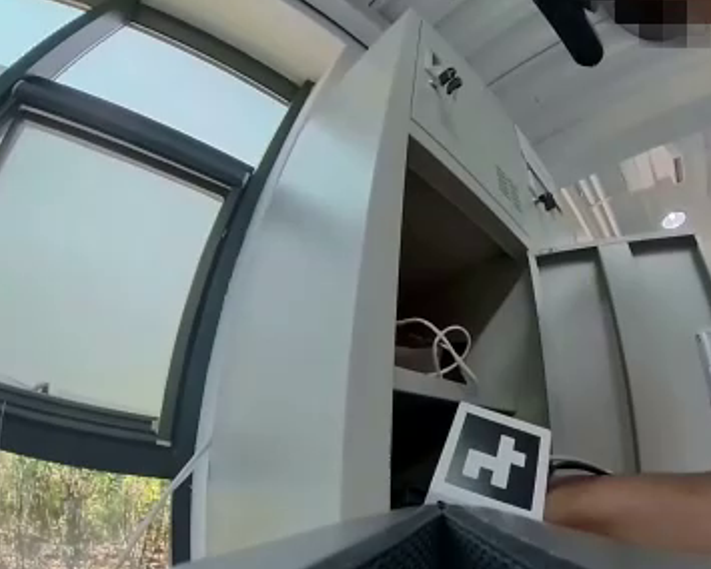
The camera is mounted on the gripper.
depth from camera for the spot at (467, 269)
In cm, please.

47.6 cm.

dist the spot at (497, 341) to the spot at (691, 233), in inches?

13.0 in.

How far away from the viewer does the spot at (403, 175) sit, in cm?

25.5 cm.

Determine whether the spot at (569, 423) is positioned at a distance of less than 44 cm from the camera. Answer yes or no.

Yes.

